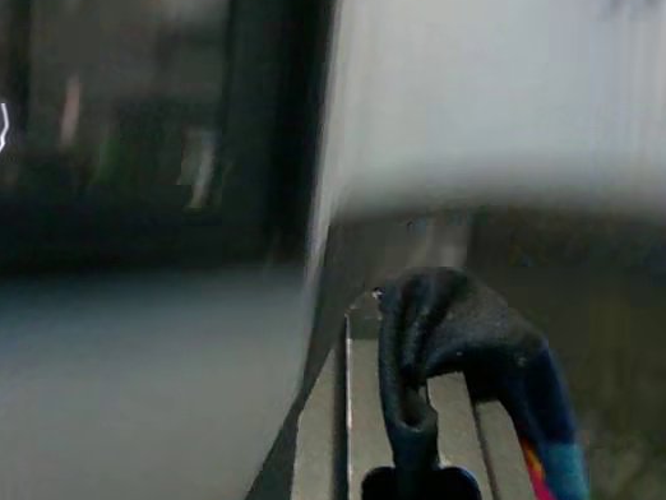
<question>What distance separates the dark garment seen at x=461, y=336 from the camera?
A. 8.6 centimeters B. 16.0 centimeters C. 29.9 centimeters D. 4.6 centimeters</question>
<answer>A.</answer>
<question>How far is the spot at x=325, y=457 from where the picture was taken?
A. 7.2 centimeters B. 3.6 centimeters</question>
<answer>A.</answer>
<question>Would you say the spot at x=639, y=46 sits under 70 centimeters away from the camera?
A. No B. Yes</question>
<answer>B.</answer>
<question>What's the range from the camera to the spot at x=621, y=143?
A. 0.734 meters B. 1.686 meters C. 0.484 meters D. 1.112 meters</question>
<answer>C.</answer>
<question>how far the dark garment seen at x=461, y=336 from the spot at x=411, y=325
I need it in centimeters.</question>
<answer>0.8 centimeters</answer>
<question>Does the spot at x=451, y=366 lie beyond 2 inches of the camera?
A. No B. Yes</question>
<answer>B.</answer>
